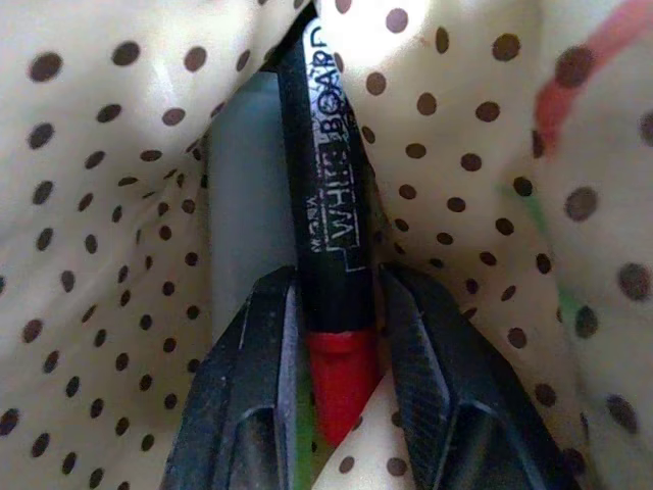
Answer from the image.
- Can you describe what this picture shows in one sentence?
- A gripper's two dark jaws are on either side of a black and red whiteboard marker inside a cream-coloured fabric pouch with brown polka dots.
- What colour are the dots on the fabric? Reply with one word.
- Brown
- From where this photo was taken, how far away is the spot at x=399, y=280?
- Roughly 8.5 centimetres from the viewpoint.
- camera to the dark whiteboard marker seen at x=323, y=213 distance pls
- It's about 9.0 centimetres away.
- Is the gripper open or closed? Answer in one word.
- Open
